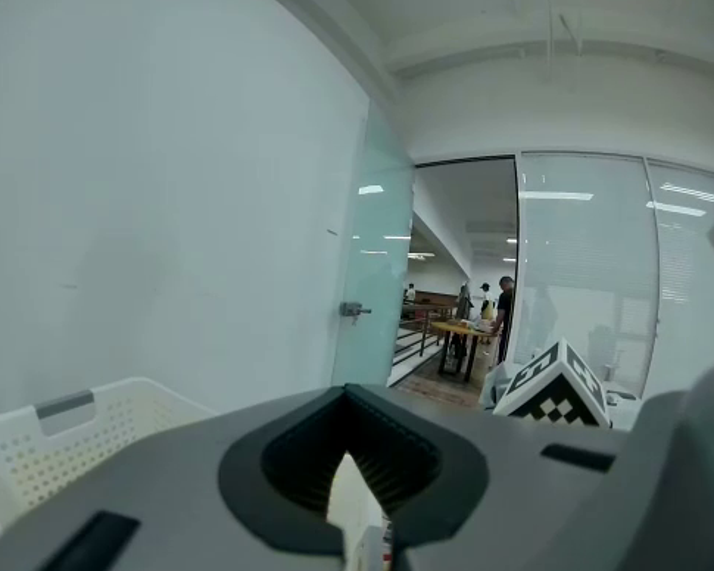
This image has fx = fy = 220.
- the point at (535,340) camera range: 1386 mm
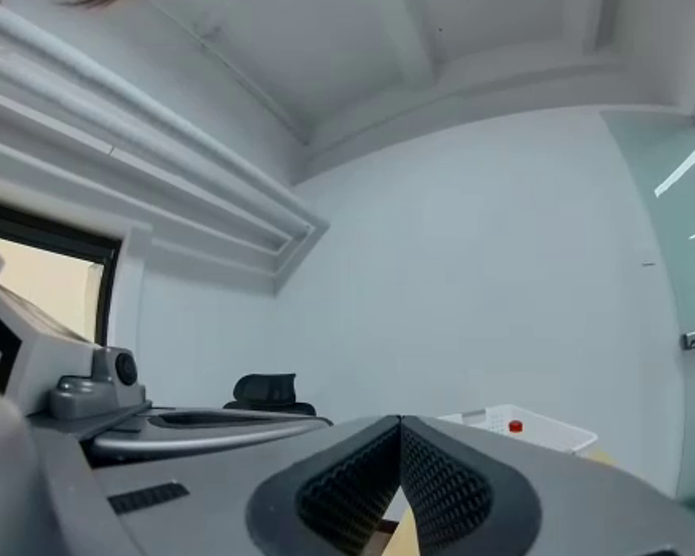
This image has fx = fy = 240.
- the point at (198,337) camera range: 1319 mm
